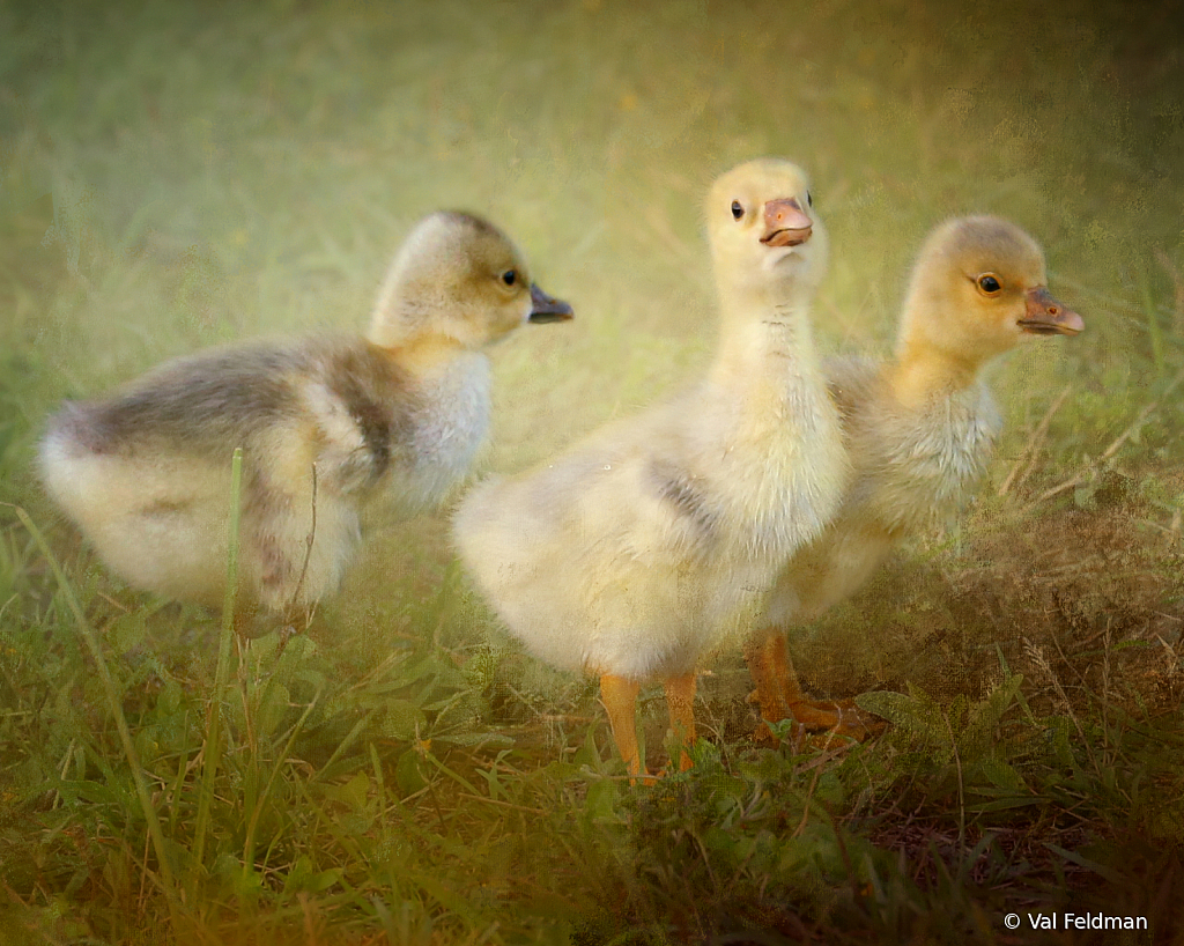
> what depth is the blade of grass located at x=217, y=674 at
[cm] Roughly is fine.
about 63cm
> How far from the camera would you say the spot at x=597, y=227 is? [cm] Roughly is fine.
about 72cm
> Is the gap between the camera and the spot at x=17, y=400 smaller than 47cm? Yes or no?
no
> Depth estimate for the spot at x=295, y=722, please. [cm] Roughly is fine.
about 64cm
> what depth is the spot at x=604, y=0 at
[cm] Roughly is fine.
about 69cm
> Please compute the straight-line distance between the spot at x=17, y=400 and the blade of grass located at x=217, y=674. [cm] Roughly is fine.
about 16cm
